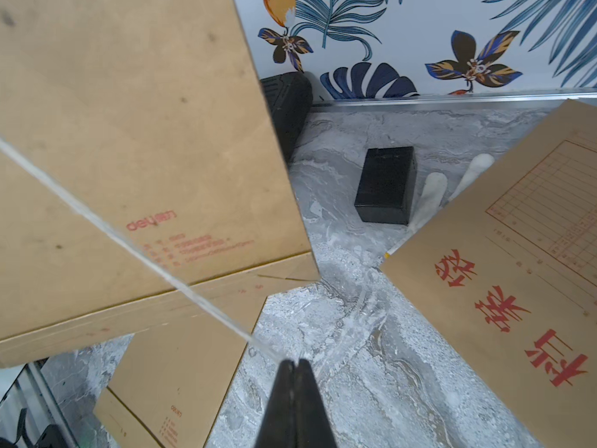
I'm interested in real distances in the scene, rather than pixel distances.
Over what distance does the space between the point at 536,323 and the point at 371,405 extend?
191 millimetres

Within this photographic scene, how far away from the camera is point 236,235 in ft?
0.511

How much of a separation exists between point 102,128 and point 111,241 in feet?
0.195

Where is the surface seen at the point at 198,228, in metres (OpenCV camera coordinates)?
(-0.052, 0.002, 0.150)

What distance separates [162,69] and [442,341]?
0.359 meters

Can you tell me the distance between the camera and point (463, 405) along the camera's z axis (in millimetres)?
299

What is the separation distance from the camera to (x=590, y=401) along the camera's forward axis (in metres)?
0.263

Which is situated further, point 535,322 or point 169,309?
point 535,322

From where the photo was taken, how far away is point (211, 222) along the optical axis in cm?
14.9

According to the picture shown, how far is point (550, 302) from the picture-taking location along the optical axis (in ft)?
0.997

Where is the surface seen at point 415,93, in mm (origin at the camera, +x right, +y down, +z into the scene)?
(227, -237, 553)

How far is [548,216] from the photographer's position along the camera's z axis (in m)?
0.340

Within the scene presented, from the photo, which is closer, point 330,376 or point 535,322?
point 535,322

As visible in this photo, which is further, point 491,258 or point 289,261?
point 491,258

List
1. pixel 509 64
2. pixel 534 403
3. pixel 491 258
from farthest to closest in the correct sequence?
1. pixel 509 64
2. pixel 491 258
3. pixel 534 403

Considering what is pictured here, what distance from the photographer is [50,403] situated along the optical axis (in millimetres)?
559

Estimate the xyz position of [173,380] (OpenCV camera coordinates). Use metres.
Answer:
(-0.196, 0.227, 0.461)

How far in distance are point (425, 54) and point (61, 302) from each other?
56.8 cm

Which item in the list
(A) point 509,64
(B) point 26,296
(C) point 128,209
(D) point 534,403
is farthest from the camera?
(A) point 509,64

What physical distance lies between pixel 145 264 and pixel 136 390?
436mm

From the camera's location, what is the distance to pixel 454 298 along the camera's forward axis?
343 mm

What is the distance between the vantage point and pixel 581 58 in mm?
395

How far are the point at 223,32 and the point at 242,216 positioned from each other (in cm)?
8.0
